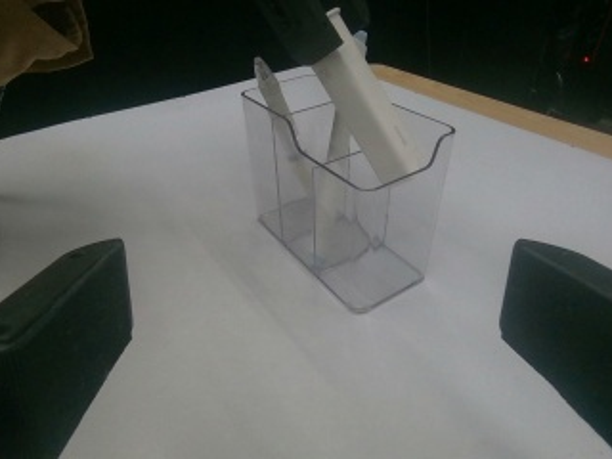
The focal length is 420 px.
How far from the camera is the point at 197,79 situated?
3.217ft

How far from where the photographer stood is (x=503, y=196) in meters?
0.347

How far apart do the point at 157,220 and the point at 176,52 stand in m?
0.732

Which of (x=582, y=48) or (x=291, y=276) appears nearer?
(x=291, y=276)

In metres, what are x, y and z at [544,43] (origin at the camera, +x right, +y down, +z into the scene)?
(0.787, -0.620, 1.443)

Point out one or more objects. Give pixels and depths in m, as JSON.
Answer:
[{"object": "thinner white stick", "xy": [276, 106], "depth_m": 0.242}]

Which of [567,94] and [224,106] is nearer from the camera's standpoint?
[224,106]

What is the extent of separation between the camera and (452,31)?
4.768ft

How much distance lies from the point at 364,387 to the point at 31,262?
0.250 metres

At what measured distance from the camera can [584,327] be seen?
78 mm

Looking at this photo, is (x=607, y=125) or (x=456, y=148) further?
(x=607, y=125)

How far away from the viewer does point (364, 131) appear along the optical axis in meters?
0.208

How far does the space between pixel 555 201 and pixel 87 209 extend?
1.260ft

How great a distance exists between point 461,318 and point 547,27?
1531mm

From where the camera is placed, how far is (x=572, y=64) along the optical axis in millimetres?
1680

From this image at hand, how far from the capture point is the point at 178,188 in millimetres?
371

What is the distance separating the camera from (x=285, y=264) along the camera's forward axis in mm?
285

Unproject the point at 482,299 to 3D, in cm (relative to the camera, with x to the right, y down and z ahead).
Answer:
(10.5, 4.2, 25.8)
